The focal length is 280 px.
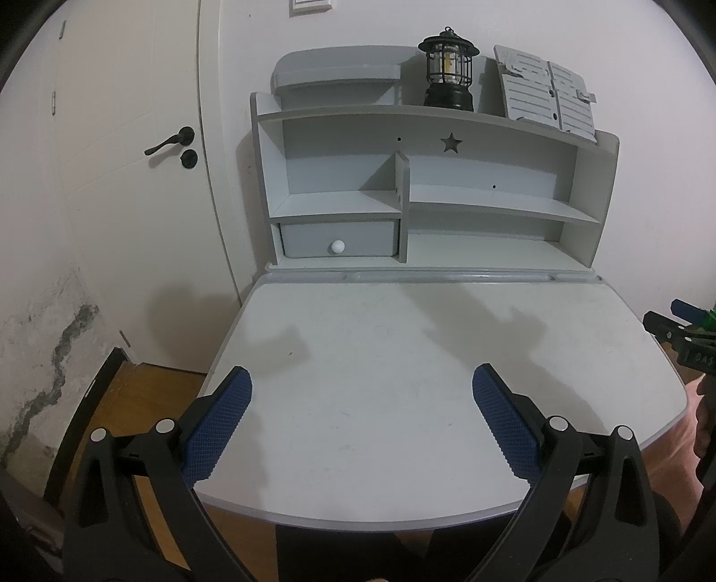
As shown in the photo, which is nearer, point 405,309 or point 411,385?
point 411,385

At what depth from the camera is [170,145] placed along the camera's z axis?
527 mm

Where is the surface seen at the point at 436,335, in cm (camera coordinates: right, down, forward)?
(10.7, 6.0, 36.5)

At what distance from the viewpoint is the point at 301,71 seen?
37.0 centimetres

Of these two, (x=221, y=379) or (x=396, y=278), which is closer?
(x=221, y=379)

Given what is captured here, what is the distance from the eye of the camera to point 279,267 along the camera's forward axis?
0.523m

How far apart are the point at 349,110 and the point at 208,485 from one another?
1.719ft

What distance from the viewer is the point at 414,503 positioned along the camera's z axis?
0.186 meters

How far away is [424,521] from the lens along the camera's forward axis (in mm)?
171

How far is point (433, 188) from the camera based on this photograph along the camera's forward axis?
21.22 inches

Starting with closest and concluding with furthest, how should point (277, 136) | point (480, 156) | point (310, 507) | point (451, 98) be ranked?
point (310, 507) < point (451, 98) < point (277, 136) < point (480, 156)

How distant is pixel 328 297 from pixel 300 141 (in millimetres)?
349

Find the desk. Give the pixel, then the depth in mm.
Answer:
(402, 358), 334 mm

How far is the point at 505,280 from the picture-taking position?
47.0 cm

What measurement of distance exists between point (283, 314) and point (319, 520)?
29.7 cm

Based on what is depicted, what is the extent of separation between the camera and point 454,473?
8.13 inches

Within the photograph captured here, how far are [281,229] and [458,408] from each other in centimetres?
42.9

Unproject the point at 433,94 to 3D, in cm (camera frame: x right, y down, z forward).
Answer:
(13.0, -34.0, 37.4)
